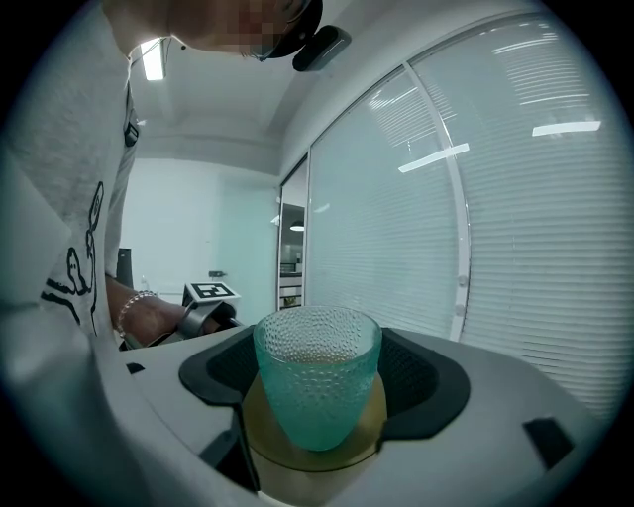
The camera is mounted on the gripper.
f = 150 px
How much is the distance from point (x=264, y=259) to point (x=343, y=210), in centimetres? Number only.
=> 152.0
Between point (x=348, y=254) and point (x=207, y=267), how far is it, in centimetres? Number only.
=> 180.5
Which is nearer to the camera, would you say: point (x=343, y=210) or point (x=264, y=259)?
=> point (x=343, y=210)
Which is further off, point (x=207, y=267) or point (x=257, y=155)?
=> point (x=257, y=155)
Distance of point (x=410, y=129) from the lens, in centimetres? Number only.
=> 53.0
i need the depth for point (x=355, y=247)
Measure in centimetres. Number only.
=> 84.3
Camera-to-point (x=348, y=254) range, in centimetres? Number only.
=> 89.1
